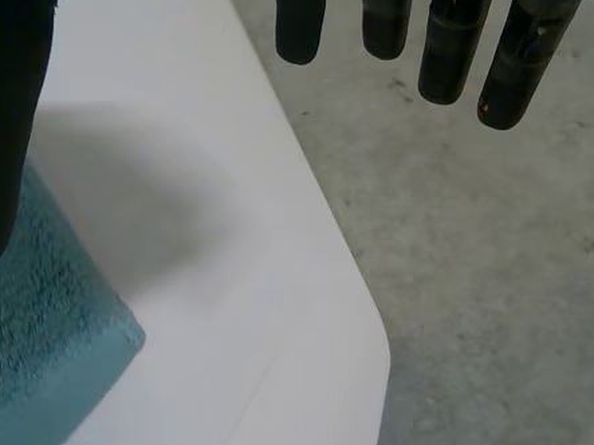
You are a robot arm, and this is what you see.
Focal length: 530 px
Quick sanity check: the point at 461,409 more than 100 centimeters out from the camera? No.
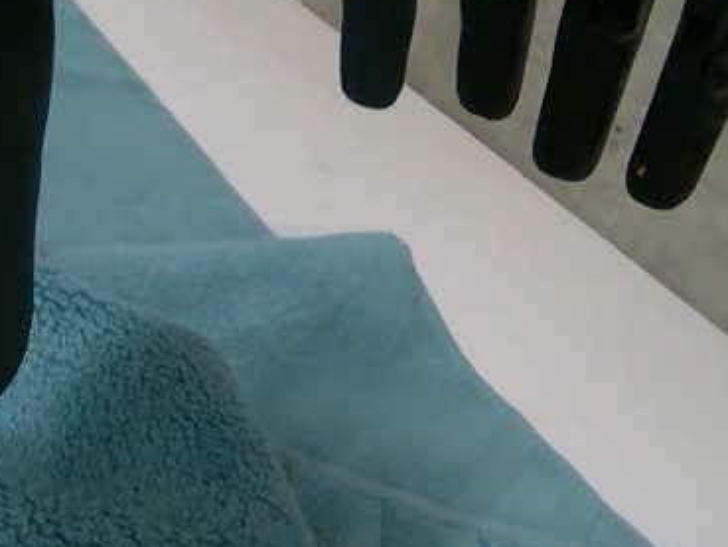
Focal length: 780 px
Quick sanity check: the point at 403,403 more than 20 centimeters out from the camera? Yes.
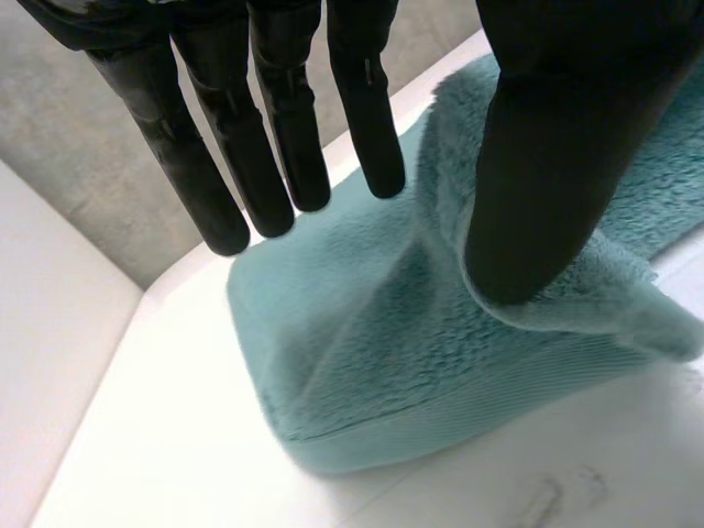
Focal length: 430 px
Quick sanity check: the point at 58,347 more than 50 centimeters out from the camera? No.
